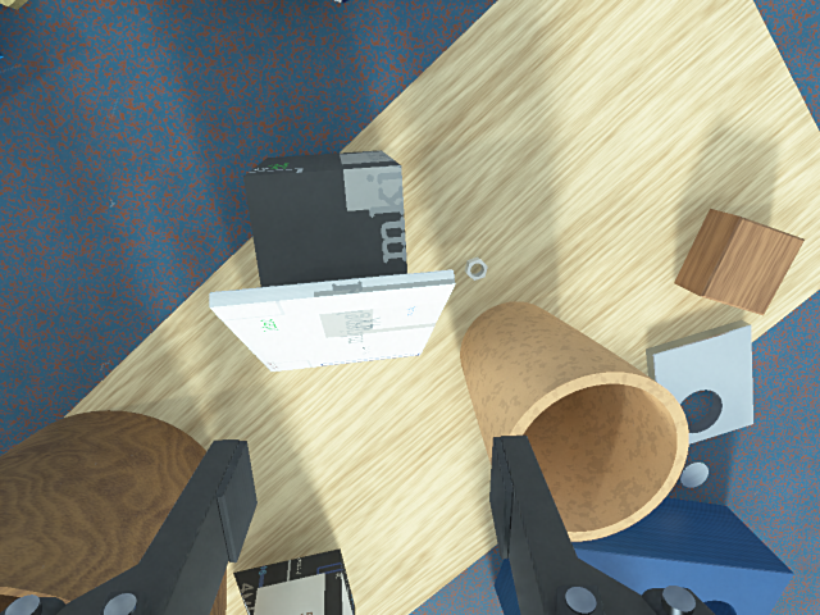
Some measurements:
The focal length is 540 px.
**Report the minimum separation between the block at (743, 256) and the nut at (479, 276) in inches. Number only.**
4.1

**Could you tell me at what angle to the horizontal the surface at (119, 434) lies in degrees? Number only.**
80

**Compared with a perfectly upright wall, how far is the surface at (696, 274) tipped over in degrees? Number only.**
0

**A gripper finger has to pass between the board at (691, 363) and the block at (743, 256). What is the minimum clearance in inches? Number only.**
0.5

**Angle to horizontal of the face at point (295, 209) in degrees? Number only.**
0

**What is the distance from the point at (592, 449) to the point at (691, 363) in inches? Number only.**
3.9

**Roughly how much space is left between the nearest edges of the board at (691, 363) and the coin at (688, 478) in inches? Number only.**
0.8

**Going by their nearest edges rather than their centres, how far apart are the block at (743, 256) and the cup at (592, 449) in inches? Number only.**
2.5

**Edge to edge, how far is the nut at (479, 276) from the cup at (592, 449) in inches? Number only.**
0.7

